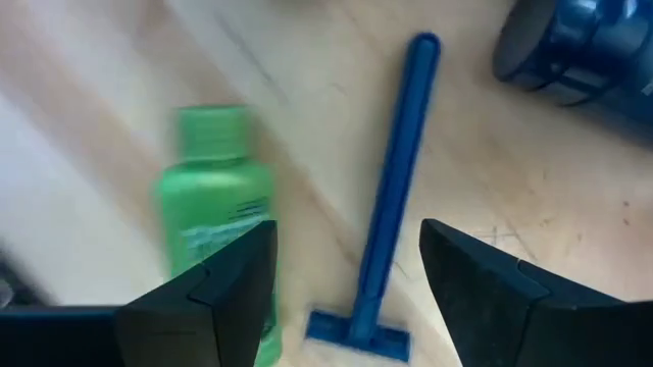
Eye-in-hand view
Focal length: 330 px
Prompt: Answer this for the image: point (157, 135) closer to the camera than point (225, 190)? Answer yes or no.
Response: No.

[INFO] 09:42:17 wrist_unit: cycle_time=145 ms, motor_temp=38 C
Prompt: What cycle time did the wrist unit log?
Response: 145 ms

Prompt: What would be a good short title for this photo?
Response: Blue razor between gripper fingers

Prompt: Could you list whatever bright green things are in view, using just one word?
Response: Bottle

Prompt: The bright green little bottle at (217, 229) — depth in metres? No need to be exact. Tell me briefly.
Response: That's 0.10 m.

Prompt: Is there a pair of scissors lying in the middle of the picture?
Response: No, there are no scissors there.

Prompt: In terms of distance to the camera, which is greater: point (225, 77) or point (46, 225)? Tell me briefly.
Response: It would be point (46, 225).

